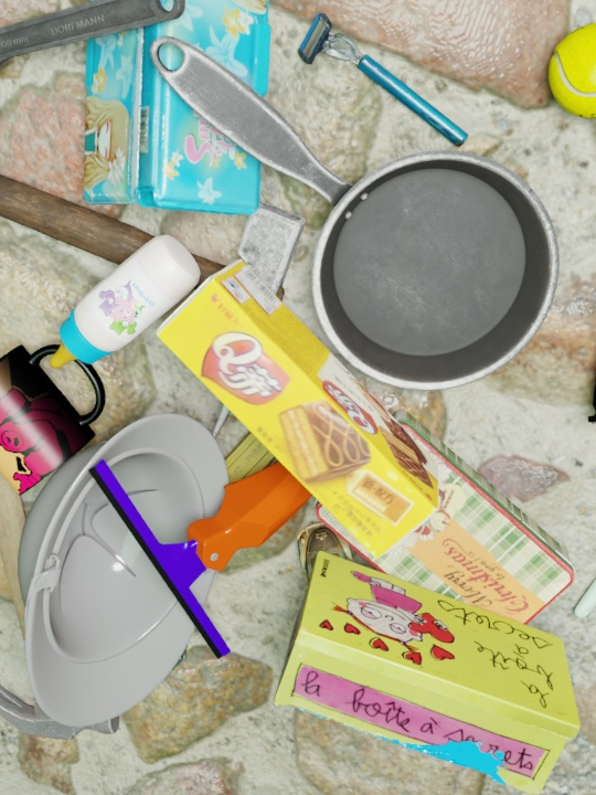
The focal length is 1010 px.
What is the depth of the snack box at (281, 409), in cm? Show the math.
Opposite edges: (194, 290), (421, 524)
True span ~ 24.3 cm
Span in the image = sqrt((421 - 194)**2 + (524 - 290)**2) = 326 px
Distance from the camera = focal length * true span / span in the image = 1010 * 24.3 / 326 = 75.3 cm
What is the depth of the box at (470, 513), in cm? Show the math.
Opposite edges: (401, 425), (574, 574)
True span ~ 19.2 cm
Span in the image = sqrt((574 - 401)**2 + (574 - 425)**2) = 228 px
Distance from the camera = focal length * true span / span in the image = 1010 * 19.2 / 228 = 85.1 cm
